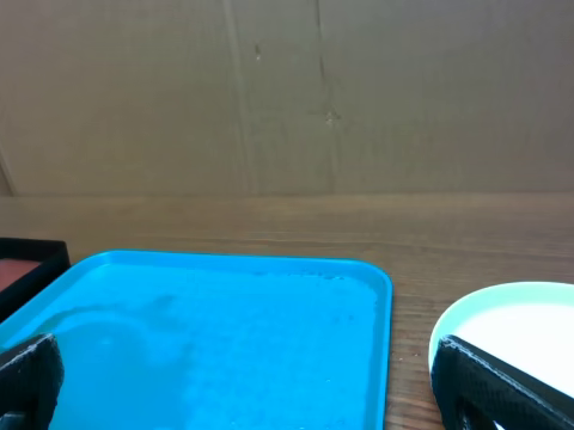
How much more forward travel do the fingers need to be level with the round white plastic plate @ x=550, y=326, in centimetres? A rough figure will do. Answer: 17
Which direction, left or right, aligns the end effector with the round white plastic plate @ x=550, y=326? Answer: right
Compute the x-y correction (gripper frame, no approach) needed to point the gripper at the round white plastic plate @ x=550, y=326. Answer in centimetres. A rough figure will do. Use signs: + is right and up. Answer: [24, -14]
